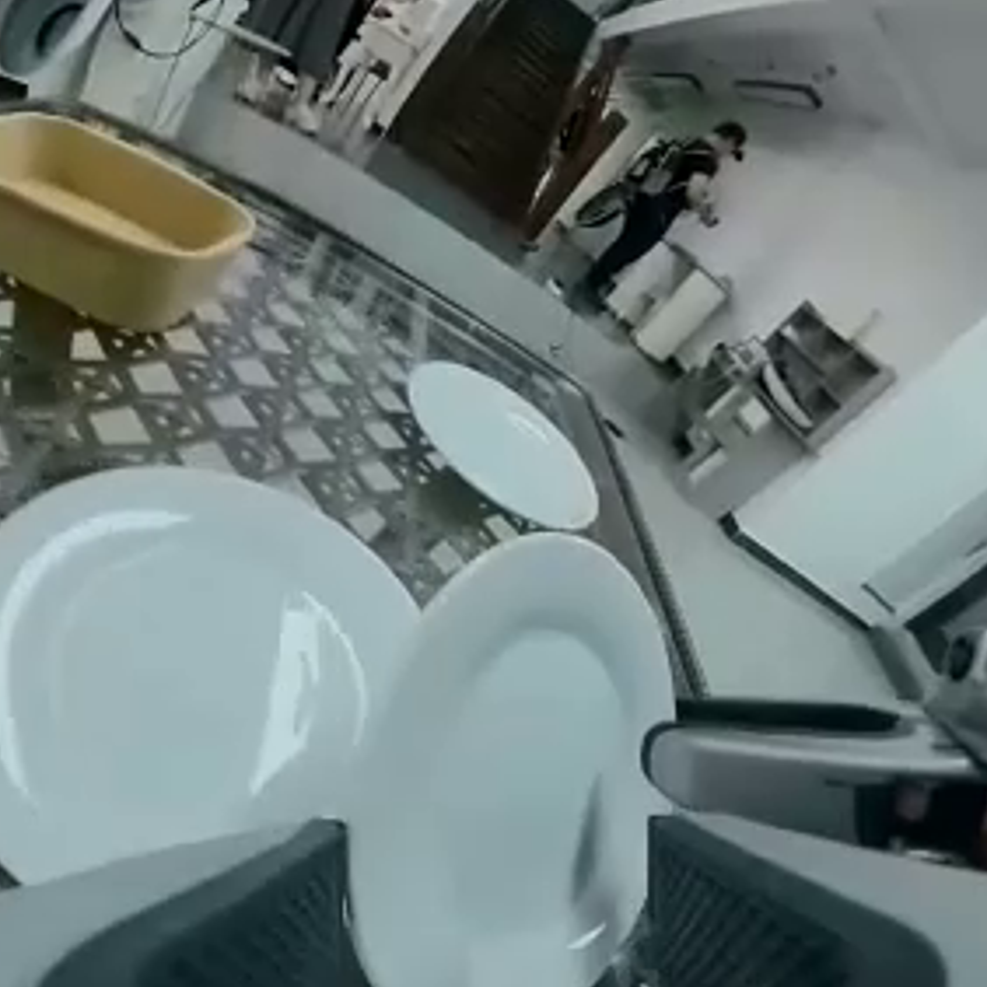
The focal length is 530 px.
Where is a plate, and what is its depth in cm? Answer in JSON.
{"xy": [166, 656], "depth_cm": 14.7}
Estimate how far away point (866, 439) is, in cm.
259.1
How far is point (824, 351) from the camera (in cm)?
272.8
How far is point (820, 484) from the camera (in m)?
2.809
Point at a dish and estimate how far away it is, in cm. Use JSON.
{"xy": [509, 449], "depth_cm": 37.7}
